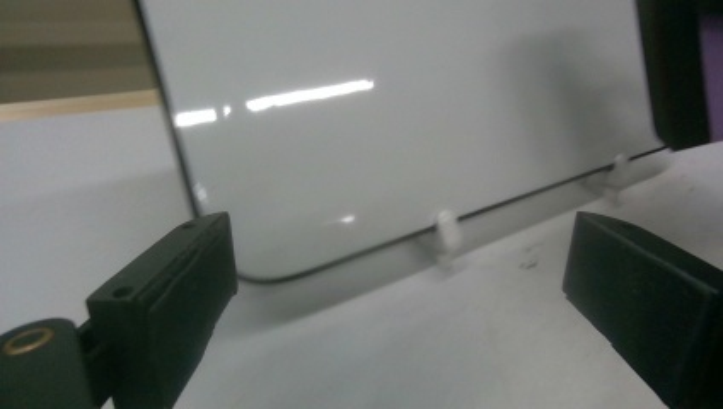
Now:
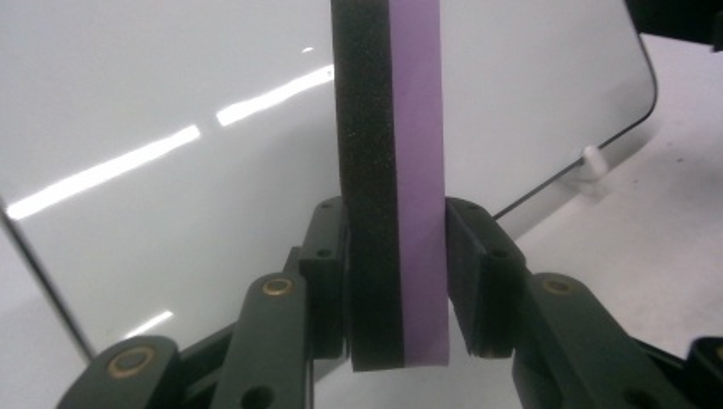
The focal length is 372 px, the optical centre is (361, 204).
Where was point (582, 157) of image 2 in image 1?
[612, 163]
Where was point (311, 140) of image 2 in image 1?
[402, 81]
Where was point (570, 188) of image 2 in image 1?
[595, 192]
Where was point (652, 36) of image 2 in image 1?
hidden
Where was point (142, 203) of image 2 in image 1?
[260, 90]
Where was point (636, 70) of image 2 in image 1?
hidden
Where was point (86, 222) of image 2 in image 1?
[213, 92]
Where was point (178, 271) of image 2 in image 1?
[277, 157]
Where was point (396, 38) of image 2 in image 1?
out of view
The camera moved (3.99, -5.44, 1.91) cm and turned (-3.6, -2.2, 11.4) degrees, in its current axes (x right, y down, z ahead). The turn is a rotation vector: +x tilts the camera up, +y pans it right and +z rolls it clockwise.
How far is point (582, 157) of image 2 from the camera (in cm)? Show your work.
In image 1: (612, 163)
Lens distortion: small
Corrected for the turn = (612, 163) rotated by (3.6, 2.2, -11.4) degrees = (621, 85)
Shift in y = 85 - 157 = -72 px
Pixels from centre = 85 - 204 = -119 px
Depth = (focal length × move down - pixels from centre × move ahead) / shift = (372 × (-5.44) - (-119) × 1.91) / (-72) = (-2023.68 - (-227.29)) / (-72) = -1796.39 / (-72) = 24.9 cm
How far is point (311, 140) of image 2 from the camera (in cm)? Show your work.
In image 1: (402, 81)
Lens distortion: small
Corrected for the turn = (402, 81) rotated by (3.6, 2.2, -11.4) degrees = (389, 47)
Shift in y = 47 - 140 = -93 px
Pixels from centre = 47 - 204 = -157 px
Depth = (focal length × move down - pixels from centre × move ahead) / shift = (372 × (-5.44) - (-157) × 1.91) / (-93) = (-2023.68 - (-299.87)) / (-93) = -1723.81 / (-93) = 18.5 cm
